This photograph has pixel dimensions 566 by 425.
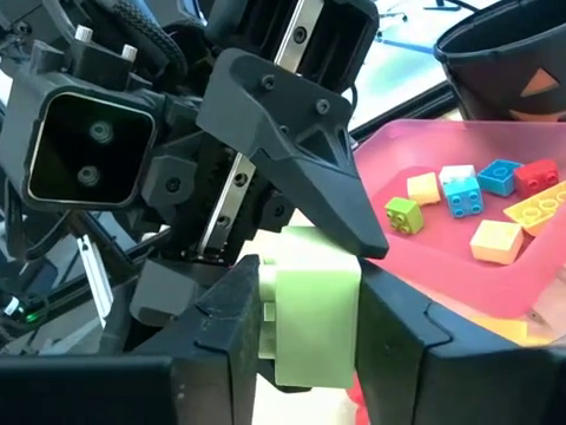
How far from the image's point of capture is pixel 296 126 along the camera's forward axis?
0.143m

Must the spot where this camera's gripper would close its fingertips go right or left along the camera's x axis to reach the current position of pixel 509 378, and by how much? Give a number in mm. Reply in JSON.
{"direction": "right", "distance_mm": 17}

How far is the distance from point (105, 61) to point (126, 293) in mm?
93

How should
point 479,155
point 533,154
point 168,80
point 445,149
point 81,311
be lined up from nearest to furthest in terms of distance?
point 168,80
point 533,154
point 479,155
point 445,149
point 81,311

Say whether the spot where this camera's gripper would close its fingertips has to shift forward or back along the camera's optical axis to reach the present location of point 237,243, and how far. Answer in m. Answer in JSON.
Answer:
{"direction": "forward", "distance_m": 0.069}

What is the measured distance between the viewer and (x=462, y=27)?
47.7 centimetres

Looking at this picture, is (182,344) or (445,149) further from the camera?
(445,149)

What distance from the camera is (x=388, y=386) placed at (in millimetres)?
75

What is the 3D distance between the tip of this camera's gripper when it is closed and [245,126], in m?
0.052

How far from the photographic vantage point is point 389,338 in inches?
2.89

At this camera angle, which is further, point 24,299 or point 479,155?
point 24,299

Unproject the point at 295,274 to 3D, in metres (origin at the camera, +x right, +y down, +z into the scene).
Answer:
(0.003, 0.014, 0.087)

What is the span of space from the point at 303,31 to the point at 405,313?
0.114m

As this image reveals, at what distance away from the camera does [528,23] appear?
46.9 centimetres

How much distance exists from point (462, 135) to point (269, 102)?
396mm

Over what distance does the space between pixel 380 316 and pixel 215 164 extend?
0.335 feet

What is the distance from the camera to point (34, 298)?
69.6 centimetres

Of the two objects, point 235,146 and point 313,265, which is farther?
point 235,146

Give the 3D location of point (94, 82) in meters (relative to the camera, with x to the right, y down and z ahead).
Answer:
(-0.069, -0.048, 0.139)

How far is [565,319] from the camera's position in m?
0.287

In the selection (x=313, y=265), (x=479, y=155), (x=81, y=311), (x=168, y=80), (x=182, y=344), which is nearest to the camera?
(x=182, y=344)

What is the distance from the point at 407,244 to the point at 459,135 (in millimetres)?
210

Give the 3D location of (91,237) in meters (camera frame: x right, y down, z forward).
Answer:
(-0.306, 0.041, 0.606)

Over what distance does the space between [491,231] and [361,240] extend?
30.5 cm

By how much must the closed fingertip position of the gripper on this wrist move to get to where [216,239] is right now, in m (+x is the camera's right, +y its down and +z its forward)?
(-0.036, -0.007, 0.056)

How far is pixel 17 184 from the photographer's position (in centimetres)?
13.3

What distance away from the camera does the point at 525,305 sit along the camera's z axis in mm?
299
